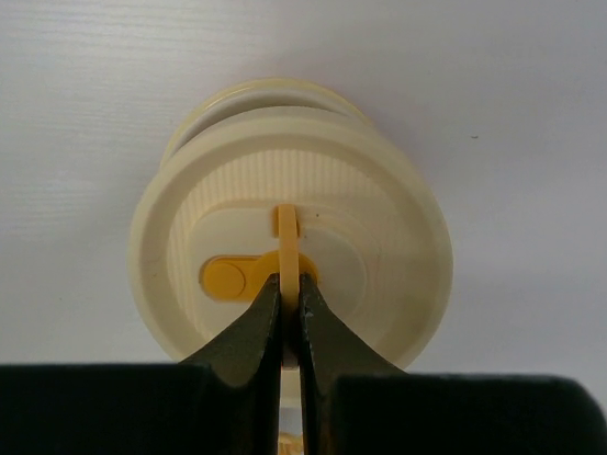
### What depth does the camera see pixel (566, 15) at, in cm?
22.4 centimetres

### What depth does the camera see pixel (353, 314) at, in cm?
15.9 centimetres

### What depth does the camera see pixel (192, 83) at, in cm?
22.7 centimetres

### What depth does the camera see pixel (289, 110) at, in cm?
13.8 centimetres

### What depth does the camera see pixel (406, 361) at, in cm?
16.3 centimetres

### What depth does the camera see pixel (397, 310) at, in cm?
15.9 centimetres

